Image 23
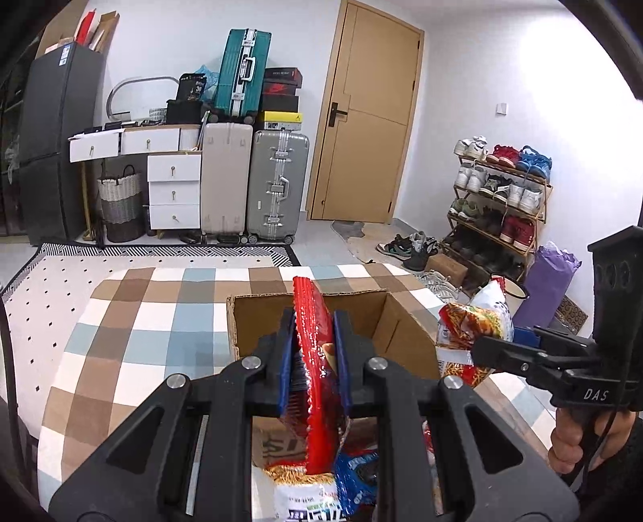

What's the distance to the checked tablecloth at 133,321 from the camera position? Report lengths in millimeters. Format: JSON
{"result_mm": 298}
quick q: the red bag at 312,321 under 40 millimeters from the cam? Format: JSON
{"result": false}
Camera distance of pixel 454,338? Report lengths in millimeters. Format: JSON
{"result_mm": 136}
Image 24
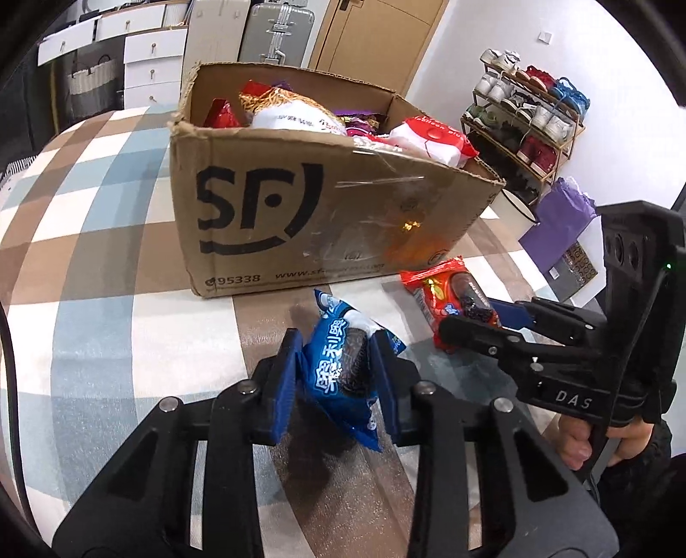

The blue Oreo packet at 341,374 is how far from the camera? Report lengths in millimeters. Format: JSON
{"result_mm": 100}
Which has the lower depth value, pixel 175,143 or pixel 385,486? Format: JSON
{"result": "pixel 175,143"}
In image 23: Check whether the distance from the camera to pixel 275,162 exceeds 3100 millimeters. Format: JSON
{"result": false}
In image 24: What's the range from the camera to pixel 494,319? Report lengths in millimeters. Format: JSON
{"result_mm": 159}
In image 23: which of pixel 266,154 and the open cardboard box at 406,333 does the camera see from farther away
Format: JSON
{"result": "pixel 266,154"}
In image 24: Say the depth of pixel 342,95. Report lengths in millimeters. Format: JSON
{"result_mm": 210}
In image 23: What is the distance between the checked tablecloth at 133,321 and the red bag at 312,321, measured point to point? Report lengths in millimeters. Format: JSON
{"result_mm": 352}
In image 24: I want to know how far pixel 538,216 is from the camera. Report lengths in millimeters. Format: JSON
{"result_mm": 1054}
